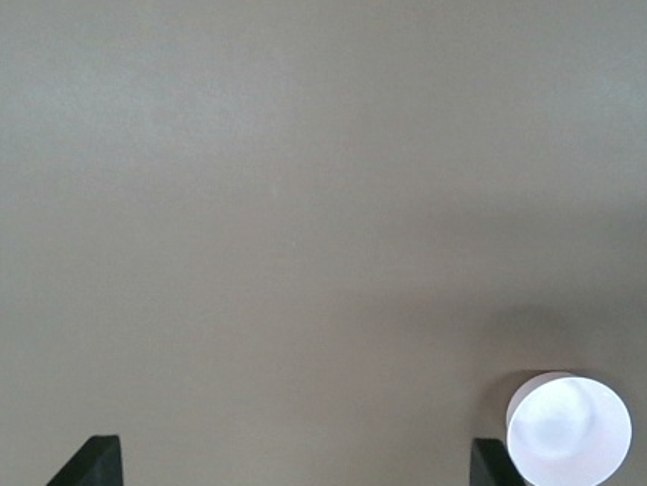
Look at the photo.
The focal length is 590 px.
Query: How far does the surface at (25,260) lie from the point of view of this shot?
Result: 57.8 cm
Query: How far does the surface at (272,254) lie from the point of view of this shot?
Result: 57.1 cm
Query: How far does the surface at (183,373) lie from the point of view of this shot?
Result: 59.0 cm
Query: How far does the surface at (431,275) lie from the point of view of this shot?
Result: 57.0 cm
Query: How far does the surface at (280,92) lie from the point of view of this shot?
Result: 55.0 cm
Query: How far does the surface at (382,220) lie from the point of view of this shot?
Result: 56.4 cm
